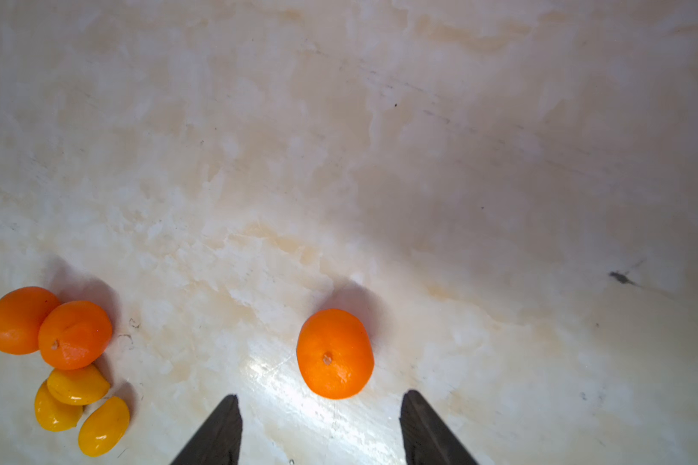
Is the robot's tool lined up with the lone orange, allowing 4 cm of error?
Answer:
Yes
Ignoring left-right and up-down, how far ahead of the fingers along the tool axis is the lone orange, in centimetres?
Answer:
5 cm
